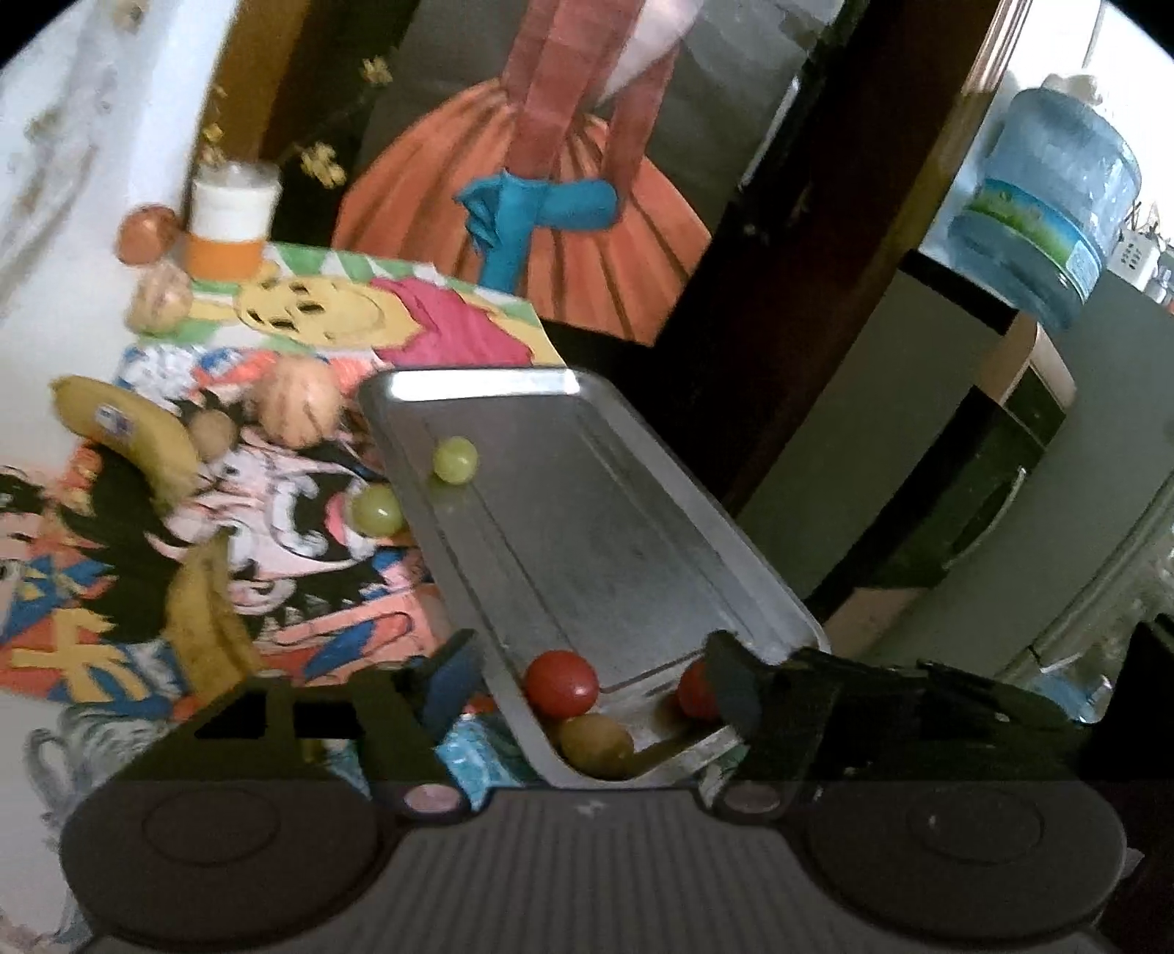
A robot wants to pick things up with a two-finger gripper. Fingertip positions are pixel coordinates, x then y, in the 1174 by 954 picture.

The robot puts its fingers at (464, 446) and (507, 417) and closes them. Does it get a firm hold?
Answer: No

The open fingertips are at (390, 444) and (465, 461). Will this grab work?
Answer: No

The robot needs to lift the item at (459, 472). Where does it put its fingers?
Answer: [[412, 462], [489, 481]]

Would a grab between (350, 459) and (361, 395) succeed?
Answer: No

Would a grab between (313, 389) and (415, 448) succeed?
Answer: No

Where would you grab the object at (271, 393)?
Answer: [[249, 384], [338, 445]]

